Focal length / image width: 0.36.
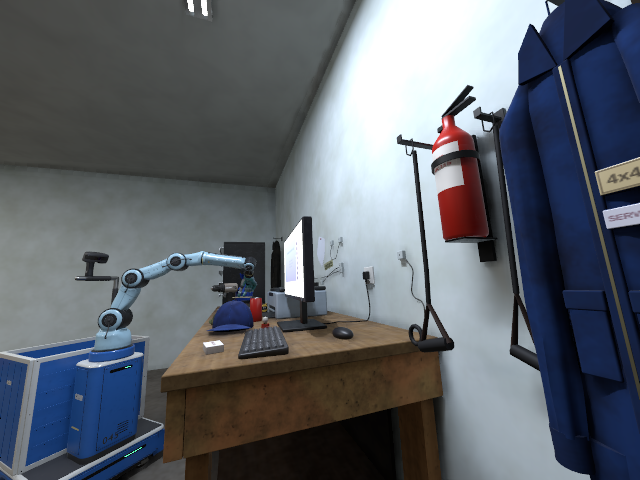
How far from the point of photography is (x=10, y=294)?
2.86 m

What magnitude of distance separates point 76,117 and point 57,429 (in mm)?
2510

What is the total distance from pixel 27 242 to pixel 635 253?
4.76 metres

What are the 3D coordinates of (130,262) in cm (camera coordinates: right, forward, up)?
(-252.0, 329.1, -29.9)

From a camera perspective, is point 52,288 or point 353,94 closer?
point 353,94

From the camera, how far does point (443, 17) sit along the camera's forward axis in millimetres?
825

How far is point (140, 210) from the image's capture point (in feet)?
11.28

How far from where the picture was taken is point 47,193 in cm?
313.4

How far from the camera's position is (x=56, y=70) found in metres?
1.80

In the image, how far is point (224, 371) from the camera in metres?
0.60

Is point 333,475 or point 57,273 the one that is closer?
point 333,475

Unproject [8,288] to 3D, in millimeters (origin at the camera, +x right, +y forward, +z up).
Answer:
(-3598, 2859, -560)

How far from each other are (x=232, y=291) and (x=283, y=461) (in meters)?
1.05

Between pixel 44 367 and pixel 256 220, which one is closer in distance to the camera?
pixel 44 367

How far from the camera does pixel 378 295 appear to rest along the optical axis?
45.74 inches

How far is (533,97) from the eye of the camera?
1.498 ft

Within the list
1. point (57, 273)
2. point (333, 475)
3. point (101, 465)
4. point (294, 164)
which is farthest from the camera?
point (57, 273)

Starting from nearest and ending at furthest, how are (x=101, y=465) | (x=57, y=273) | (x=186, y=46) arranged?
(x=101, y=465)
(x=186, y=46)
(x=57, y=273)

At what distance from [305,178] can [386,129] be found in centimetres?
134.6

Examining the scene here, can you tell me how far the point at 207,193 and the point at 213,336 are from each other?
10.683 ft

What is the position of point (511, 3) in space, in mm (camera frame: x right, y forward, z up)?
(480, 621, 593)

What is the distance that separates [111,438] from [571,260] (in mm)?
1986

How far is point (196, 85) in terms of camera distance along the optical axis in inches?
78.32
